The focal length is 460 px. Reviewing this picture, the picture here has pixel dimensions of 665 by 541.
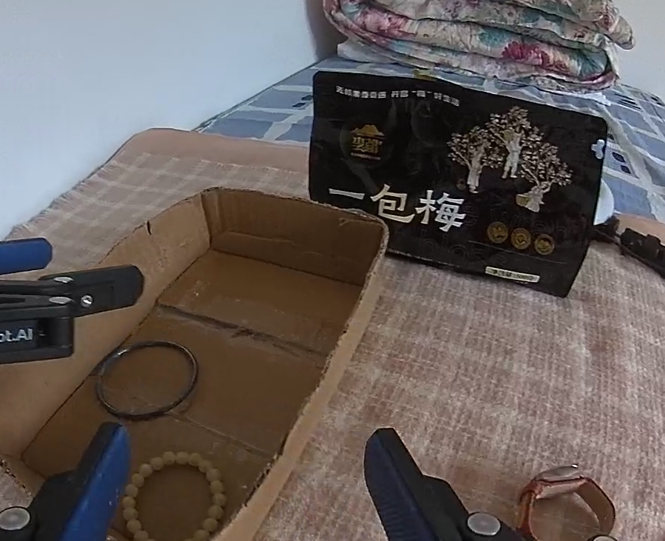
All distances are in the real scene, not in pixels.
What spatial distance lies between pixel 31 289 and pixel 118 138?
0.53 metres

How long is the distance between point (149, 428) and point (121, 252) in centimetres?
13.2

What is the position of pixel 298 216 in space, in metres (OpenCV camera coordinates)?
(-0.025, -0.041, 0.347)

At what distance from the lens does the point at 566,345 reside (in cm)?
31.0

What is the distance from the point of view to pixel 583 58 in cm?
86.9

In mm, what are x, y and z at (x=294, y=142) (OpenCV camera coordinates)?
(-50, -183, 632)

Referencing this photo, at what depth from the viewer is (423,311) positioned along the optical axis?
0.34 meters

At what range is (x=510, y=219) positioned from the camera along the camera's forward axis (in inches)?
13.30

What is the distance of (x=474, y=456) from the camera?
24.3 centimetres

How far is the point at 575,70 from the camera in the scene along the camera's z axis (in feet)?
2.92

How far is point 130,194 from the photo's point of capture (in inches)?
19.61

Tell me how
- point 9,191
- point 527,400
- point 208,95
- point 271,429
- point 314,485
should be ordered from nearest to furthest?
1. point 314,485
2. point 271,429
3. point 527,400
4. point 9,191
5. point 208,95

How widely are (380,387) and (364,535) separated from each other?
0.10 meters

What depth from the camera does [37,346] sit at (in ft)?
0.40

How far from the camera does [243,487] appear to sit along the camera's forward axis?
0.22 meters

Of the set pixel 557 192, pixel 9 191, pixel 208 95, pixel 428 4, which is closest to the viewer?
pixel 557 192

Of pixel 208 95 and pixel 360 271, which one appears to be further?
pixel 208 95

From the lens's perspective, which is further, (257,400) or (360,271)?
(360,271)

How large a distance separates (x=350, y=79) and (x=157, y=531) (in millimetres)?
332

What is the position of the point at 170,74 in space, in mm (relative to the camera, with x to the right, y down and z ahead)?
(-243, -319, 647)

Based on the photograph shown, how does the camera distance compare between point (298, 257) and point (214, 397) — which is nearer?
point (214, 397)

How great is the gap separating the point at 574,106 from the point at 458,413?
87.9cm

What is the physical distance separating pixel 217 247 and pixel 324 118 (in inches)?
5.72
